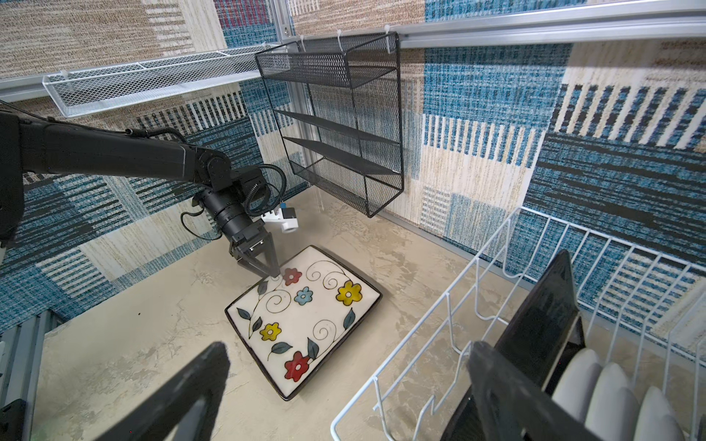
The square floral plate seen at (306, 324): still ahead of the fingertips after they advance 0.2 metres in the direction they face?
yes

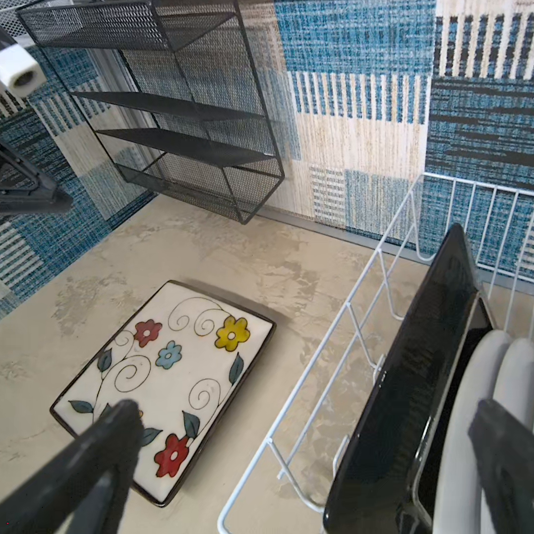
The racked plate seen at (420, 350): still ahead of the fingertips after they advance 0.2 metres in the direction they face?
no

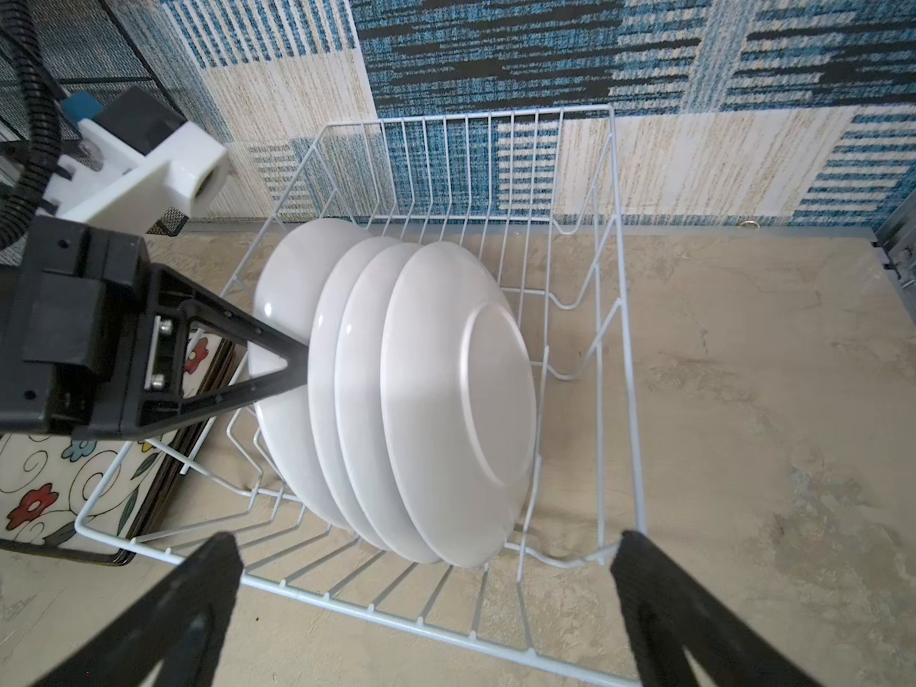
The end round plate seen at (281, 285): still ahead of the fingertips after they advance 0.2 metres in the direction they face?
no

